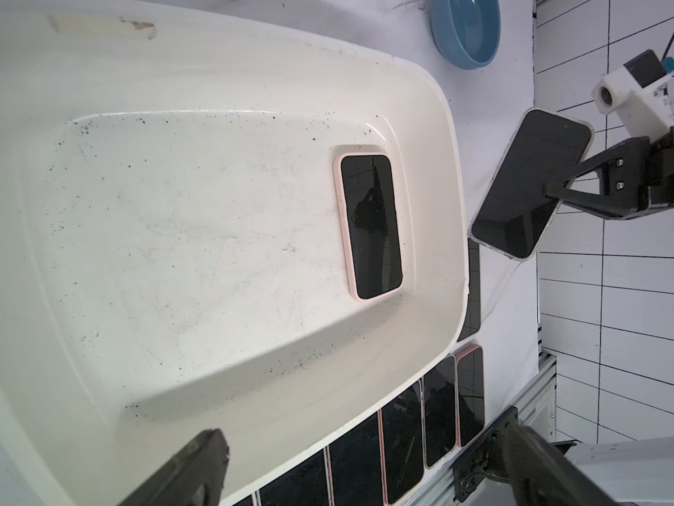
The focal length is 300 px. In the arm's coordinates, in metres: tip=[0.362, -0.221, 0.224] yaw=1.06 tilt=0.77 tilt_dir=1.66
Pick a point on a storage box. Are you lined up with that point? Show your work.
Storage box: pixel (146, 242)
Spot straight below the gripper: (204, 319)
Gap right in the image ~ -0.038 m
Gap up in the image ~ 0.060 m
Image right, in the arm's axes = (cos(yaw), sin(yaw)) = (cos(1.06), sin(1.06)) = (0.489, 0.872)
Image up, in the arm's axes = (-sin(yaw), cos(yaw)) = (-0.872, 0.489)
Move = gap right * image right + gap up * image up = -0.038 * (0.489, 0.872) + 0.060 * (-0.872, 0.489) = (-0.071, -0.004) m
Target = tip + move = (0.362, -0.221) + (-0.071, -0.004) = (0.291, -0.225) m
Distance to move = sqrt((-0.071)**2 + (-0.004)**2) = 0.071 m
Lined up (within 0.02 m)? 0.071 >= 0.02, so no
